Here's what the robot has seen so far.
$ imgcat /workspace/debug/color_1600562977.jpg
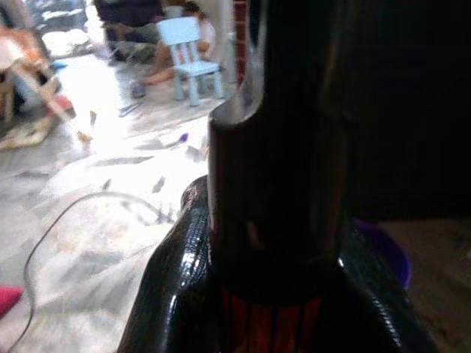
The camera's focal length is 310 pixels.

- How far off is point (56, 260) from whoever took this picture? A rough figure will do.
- 1.18 meters
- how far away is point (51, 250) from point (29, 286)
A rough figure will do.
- 0.17 meters
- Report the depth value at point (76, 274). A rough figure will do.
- 1.12 meters
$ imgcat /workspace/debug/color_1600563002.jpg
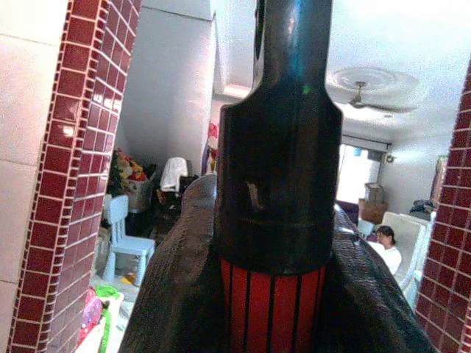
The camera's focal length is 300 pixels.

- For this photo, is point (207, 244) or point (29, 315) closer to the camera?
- point (207, 244)
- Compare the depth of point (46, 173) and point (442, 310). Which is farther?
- point (442, 310)
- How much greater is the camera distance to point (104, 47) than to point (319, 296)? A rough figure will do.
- 0.53 meters
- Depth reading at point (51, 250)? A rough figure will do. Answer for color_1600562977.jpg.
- 1.22 meters
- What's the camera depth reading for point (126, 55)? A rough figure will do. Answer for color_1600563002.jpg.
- 0.70 meters
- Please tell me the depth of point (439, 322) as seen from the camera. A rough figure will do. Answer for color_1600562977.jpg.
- 0.88 meters
